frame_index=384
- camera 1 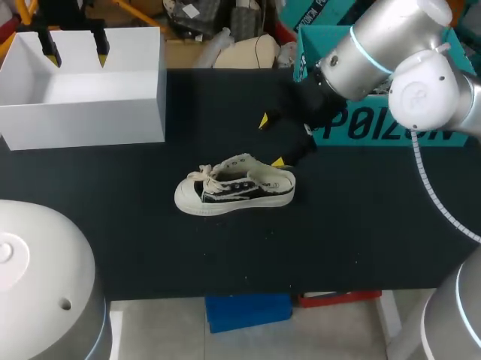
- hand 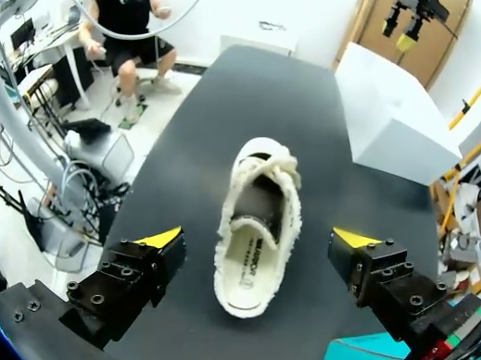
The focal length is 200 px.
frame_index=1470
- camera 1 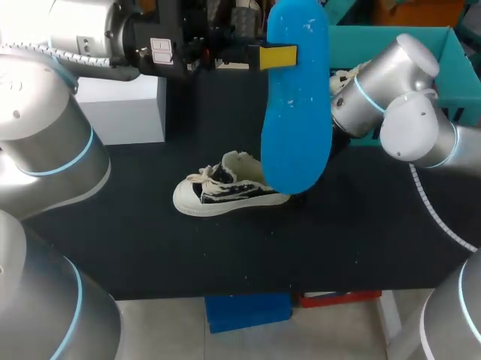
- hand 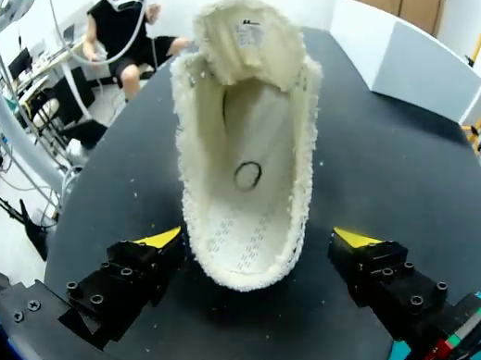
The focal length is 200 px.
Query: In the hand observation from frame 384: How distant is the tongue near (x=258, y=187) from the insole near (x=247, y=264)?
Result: My estimate is 9.8 centimeters.
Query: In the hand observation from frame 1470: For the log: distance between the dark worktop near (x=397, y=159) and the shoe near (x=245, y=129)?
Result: About 18.5 centimeters apart.
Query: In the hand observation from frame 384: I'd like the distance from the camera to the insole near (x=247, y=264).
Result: I'd say 23.1 centimeters.
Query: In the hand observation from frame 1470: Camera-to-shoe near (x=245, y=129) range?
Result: The camera is 19.4 centimeters from the shoe near (x=245, y=129).
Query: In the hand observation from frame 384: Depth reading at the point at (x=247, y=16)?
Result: That's 104.9 centimeters.
